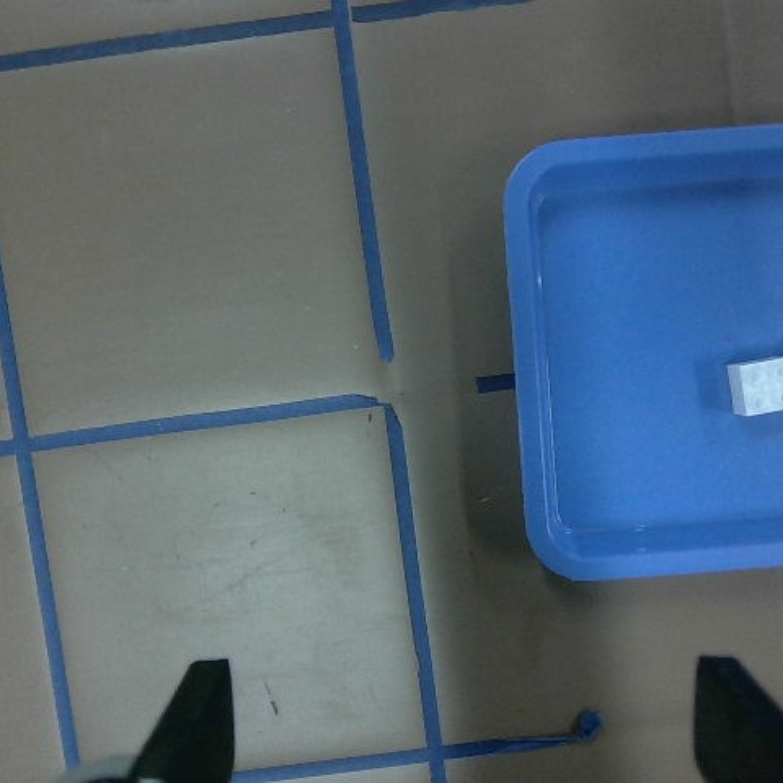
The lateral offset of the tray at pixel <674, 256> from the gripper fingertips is 0.16 metres right.
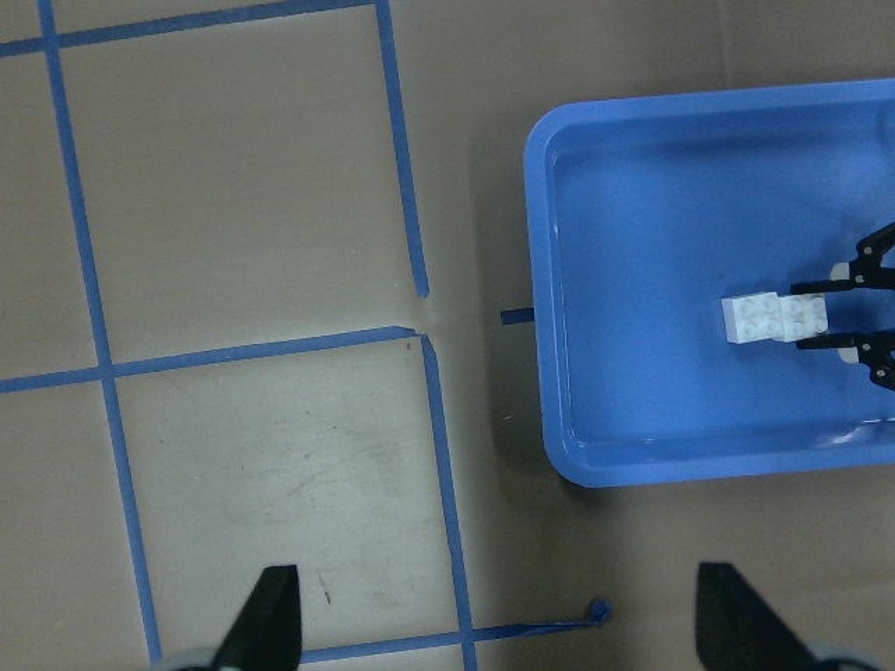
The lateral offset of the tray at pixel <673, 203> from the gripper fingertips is 0.15 metres right.
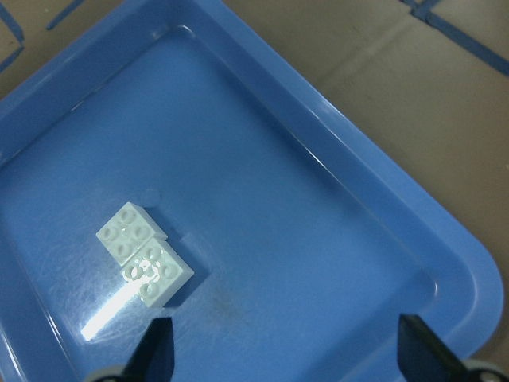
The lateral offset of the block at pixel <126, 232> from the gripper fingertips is 0.10 metres left.
